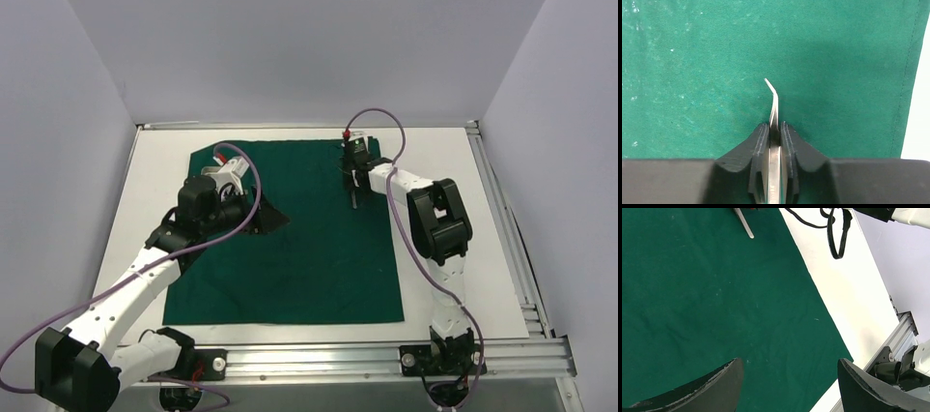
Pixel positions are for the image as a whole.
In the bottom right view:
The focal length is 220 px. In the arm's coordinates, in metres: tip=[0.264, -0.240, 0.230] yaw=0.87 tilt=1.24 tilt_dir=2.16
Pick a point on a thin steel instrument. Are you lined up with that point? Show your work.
Thin steel instrument: pixel (743, 222)
Going straight down, the gripper lands at: (702, 376)
Error right in the image ≈ 0.035 m
Error up in the image ≈ 0.274 m
Image right, in the arm's axes = (cos(yaw), sin(yaw)) = (cos(0.87), sin(0.87)) = (0.645, 0.764)
Image up, in the arm's axes = (-sin(yaw), cos(yaw)) = (-0.764, 0.645)
Move = error right × image right + error up × image up = 0.035 × (0.645, 0.764) + 0.274 × (-0.764, 0.645) = (-0.187, 0.203) m
Goal = tip + move = (0.264, -0.240) + (-0.187, 0.203) = (0.077, -0.037) m
Length of the move = √((-0.187)² + 0.203²) = 0.276 m
Lined up (within 0.02 m)? 0.276 ≥ 0.02, so no
